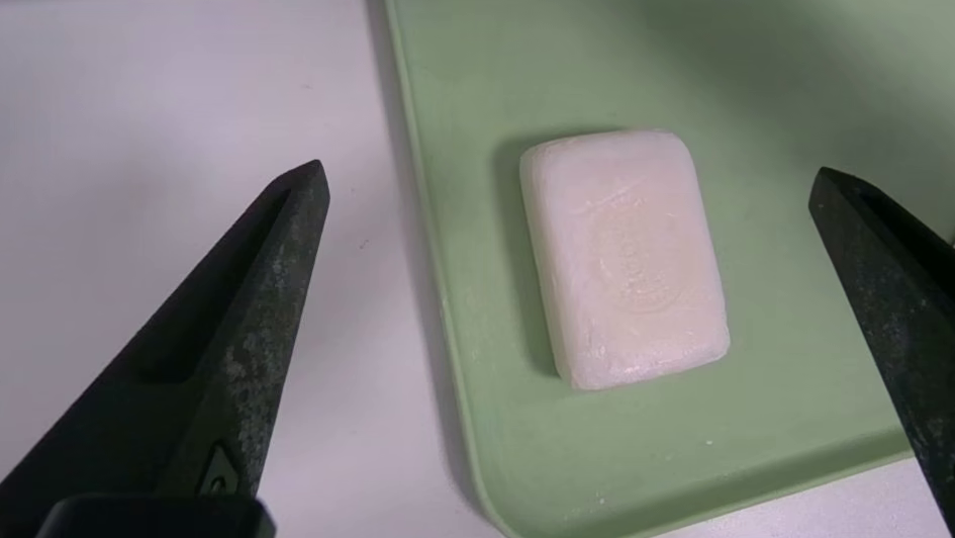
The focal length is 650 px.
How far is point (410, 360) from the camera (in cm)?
23.0
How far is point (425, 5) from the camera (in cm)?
25.3
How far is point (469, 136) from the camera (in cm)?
24.7
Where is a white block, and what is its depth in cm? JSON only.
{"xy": [632, 291], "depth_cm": 21.9}
